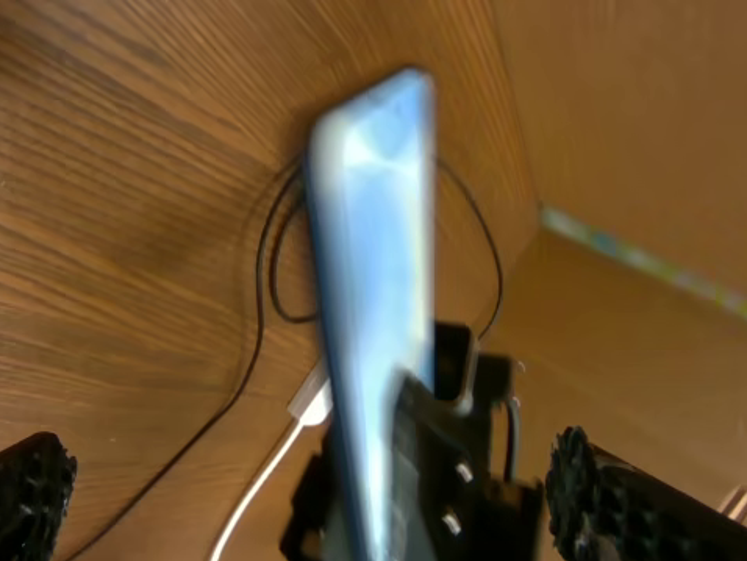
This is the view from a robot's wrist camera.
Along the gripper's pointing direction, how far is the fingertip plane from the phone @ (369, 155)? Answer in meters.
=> 0.042
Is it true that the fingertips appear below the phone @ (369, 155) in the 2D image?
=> yes
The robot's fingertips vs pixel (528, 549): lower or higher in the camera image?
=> higher
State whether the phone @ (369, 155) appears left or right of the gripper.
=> right
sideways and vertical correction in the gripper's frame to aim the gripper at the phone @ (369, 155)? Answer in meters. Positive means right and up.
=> 0.012, 0.048
